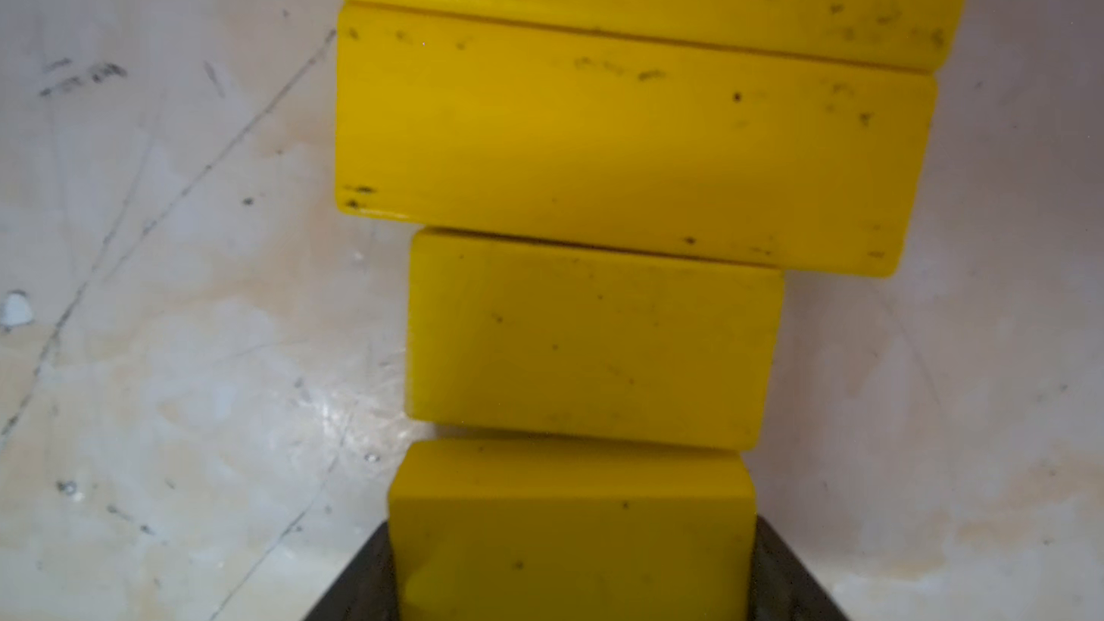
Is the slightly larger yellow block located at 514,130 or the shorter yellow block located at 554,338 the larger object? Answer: the slightly larger yellow block
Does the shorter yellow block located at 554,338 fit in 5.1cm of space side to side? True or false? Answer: true
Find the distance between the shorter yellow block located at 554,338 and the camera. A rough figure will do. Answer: 9cm
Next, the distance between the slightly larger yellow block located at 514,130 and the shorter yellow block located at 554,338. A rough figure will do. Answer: 3cm
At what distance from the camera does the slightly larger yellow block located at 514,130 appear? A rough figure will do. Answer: 8cm
